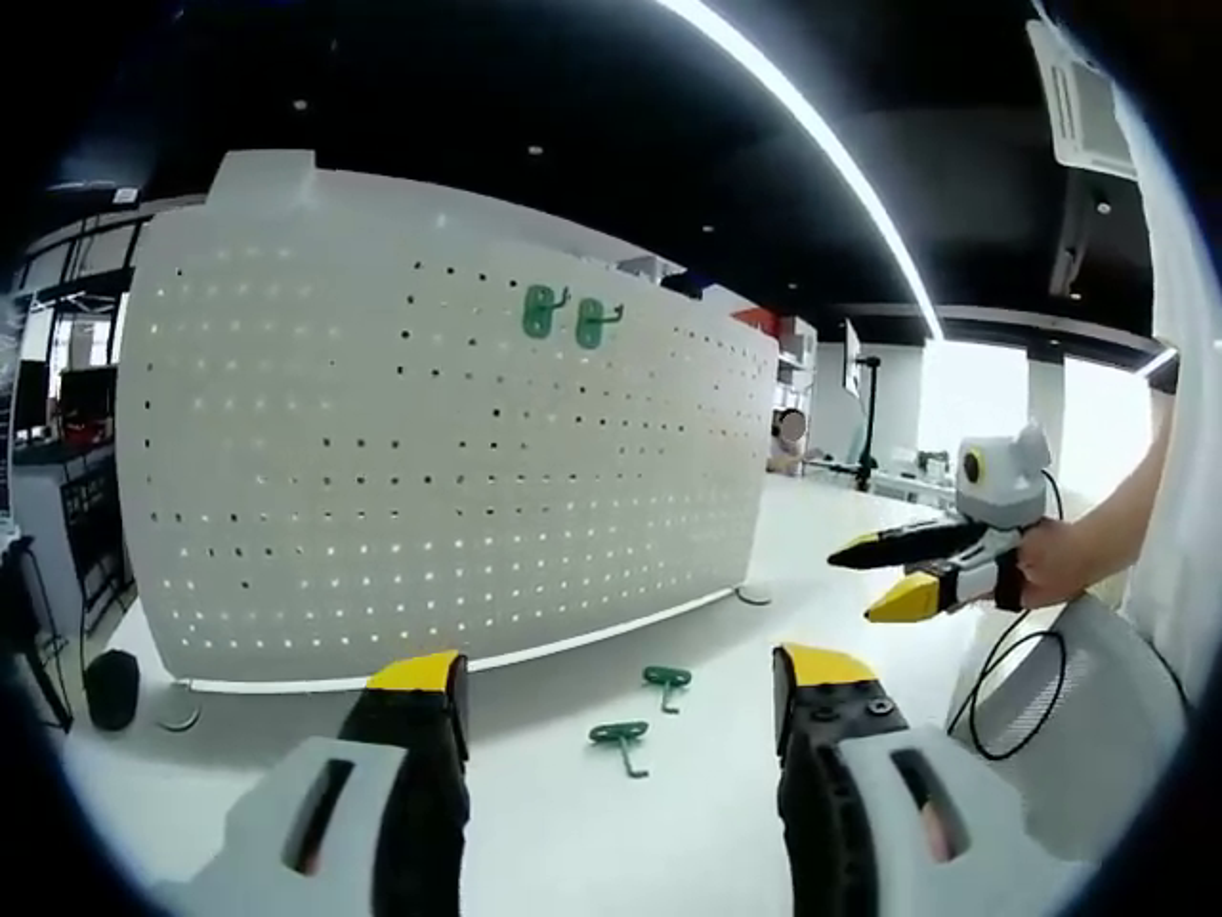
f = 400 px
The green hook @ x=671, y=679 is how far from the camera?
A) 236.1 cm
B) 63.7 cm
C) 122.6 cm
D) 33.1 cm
D)
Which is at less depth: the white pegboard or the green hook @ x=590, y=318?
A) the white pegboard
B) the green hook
A)
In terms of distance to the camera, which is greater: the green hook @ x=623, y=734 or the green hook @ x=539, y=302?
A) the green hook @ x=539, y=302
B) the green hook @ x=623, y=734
A)
